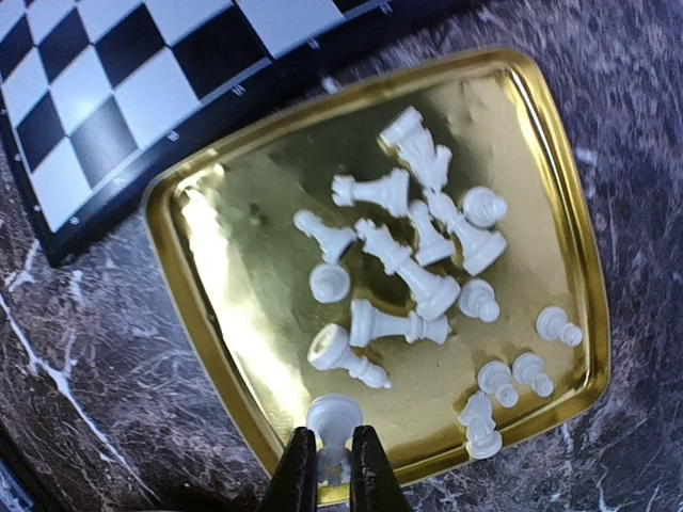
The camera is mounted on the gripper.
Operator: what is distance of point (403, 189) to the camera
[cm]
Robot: The camera is separated from point (403, 189) by 13.3 centimetres.
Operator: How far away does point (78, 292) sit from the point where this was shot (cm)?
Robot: Point (78, 292) has a depth from the camera of 16.1 centimetres.
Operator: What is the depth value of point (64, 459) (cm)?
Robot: The estimated depth of point (64, 459) from the camera is 18.6 centimetres.
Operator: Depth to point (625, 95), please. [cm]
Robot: The range from the camera to point (625, 95) is 12.8 centimetres.
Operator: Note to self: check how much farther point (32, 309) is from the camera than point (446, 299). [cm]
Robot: From the viewpoint, point (32, 309) is farther than point (446, 299) by approximately 3.6 centimetres.
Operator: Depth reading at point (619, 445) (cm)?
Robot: Point (619, 445) appears at a camera distance of 16.0 centimetres.
